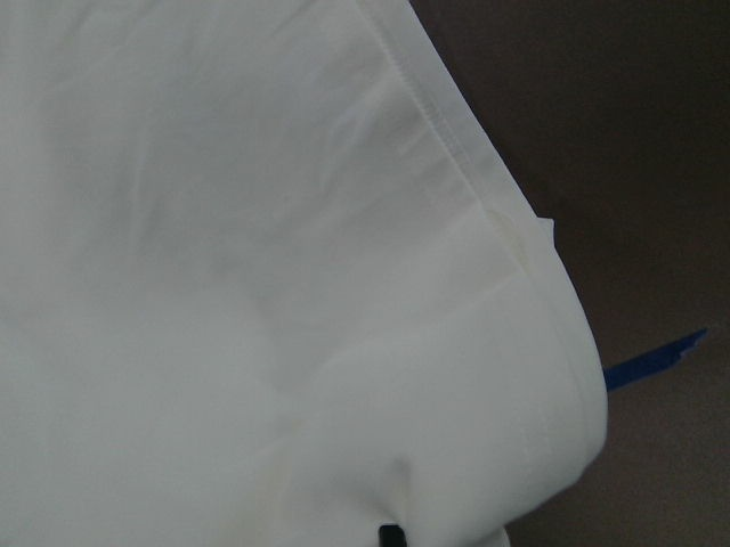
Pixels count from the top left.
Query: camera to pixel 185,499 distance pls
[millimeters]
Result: 281
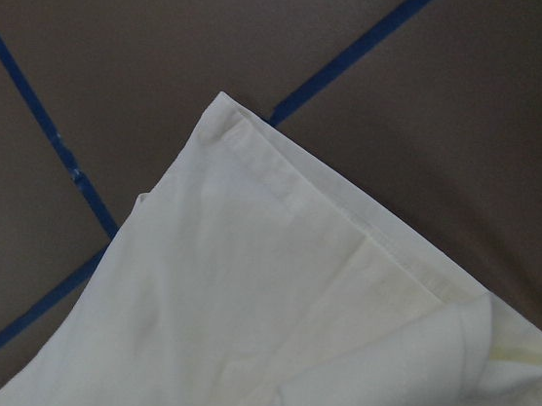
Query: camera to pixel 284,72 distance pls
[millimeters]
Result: 269
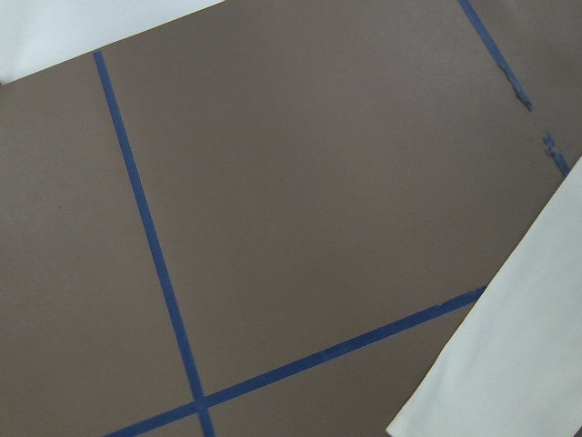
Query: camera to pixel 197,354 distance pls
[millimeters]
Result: 390
